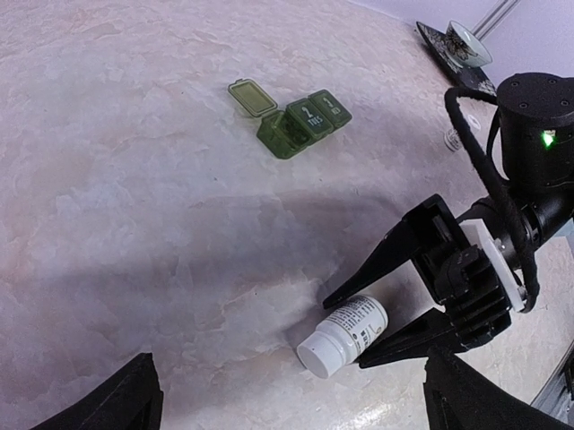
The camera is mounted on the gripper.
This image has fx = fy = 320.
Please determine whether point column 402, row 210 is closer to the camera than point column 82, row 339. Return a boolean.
false
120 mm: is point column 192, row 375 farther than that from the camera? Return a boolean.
true
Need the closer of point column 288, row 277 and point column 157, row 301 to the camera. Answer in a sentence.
Looking at point column 288, row 277 and point column 157, row 301, what sits nearer the lens is point column 157, row 301.
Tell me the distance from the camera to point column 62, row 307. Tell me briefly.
The depth of point column 62, row 307 is 152 mm.
